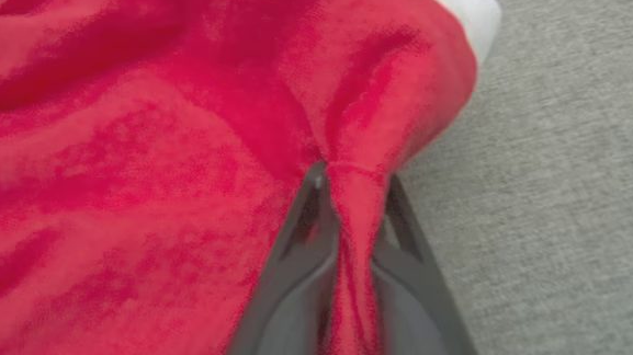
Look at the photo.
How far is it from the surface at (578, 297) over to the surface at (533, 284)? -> 0.9cm
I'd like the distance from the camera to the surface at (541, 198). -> 12.9cm
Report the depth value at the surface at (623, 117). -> 13.6cm
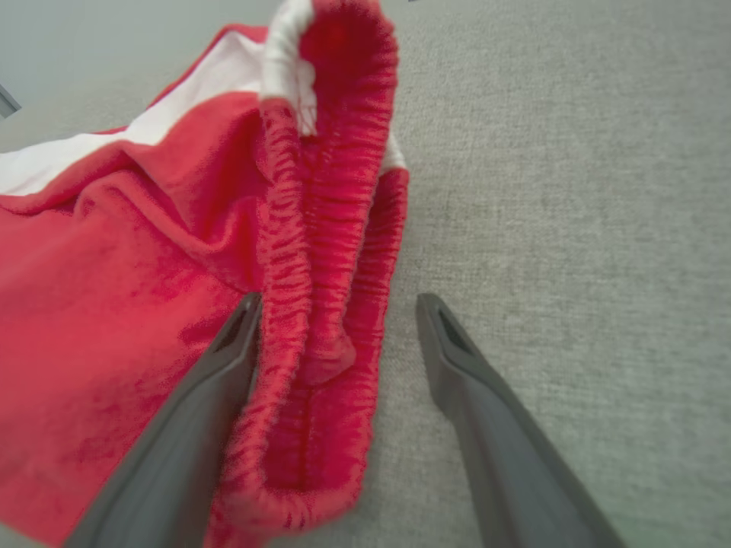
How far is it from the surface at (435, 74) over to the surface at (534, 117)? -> 5.6cm
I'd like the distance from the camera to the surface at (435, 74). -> 17.1cm
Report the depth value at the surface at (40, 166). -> 17.8cm
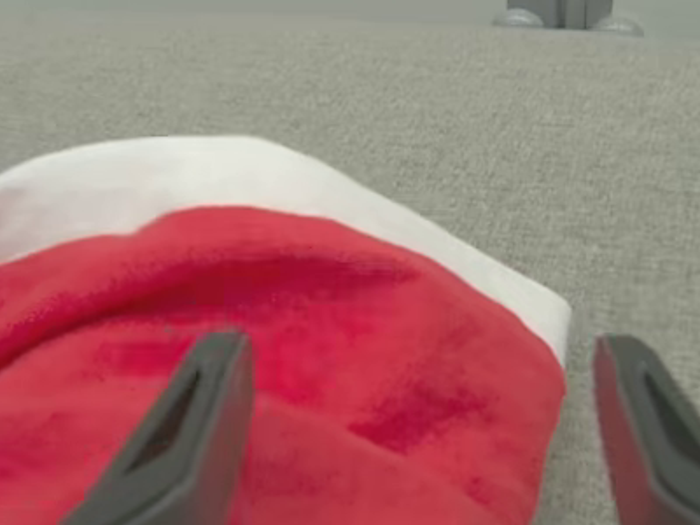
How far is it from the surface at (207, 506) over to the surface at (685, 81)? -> 23.8cm
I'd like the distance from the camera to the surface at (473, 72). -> 29.2cm
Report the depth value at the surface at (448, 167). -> 24.1cm
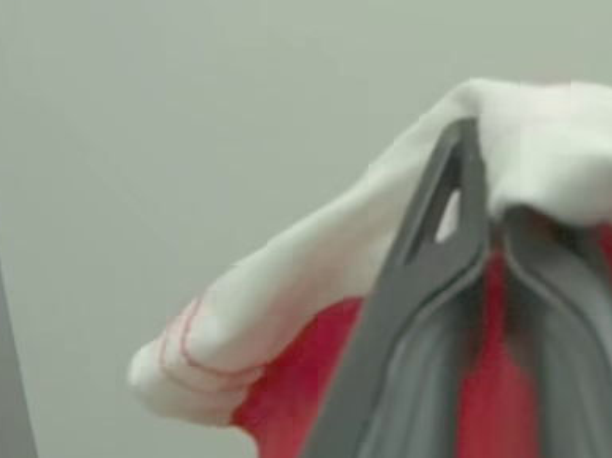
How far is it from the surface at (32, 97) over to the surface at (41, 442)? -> 23.1cm
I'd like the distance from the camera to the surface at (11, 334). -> 56.7cm
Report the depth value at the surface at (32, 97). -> 56.9cm
